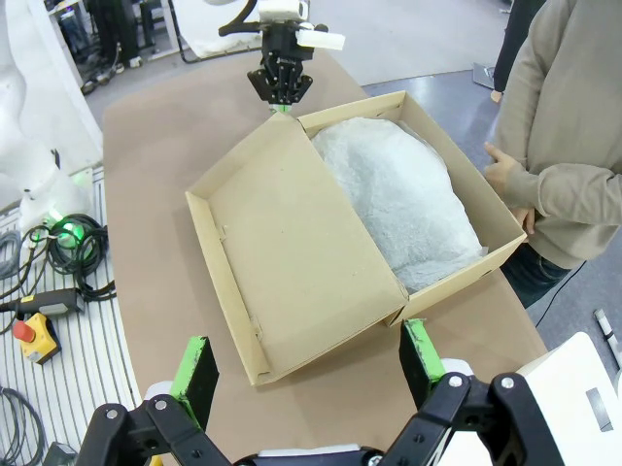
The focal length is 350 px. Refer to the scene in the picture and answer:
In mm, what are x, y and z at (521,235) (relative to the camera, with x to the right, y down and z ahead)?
(298, -7, 440)

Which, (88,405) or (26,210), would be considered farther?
(26,210)

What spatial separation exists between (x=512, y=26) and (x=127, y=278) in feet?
7.955

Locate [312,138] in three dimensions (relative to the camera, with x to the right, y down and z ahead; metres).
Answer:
(0.001, -0.171, 0.574)

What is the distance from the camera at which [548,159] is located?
521mm

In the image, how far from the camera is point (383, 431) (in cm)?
41.1

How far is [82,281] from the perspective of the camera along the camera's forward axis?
0.648m

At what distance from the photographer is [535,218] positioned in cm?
60.5

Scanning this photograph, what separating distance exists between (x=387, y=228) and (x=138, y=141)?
55.5 cm

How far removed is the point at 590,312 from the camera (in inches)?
52.21

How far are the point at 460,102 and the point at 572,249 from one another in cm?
194.4

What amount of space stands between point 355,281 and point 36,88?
1798 millimetres

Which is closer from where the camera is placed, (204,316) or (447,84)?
(204,316)

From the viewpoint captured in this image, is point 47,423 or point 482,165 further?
point 482,165

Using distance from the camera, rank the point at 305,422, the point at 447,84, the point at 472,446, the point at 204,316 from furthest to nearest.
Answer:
the point at 447,84
the point at 204,316
the point at 305,422
the point at 472,446

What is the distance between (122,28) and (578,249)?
3004 mm

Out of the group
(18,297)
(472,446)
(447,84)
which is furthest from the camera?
(447,84)

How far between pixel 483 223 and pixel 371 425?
347mm

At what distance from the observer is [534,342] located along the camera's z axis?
1.524ft

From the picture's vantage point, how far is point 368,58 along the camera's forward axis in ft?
7.848

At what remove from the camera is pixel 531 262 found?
68.1 centimetres

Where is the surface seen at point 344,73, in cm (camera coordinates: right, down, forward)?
(8.0, -40.7, 79.2)

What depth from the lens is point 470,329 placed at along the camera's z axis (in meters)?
0.480
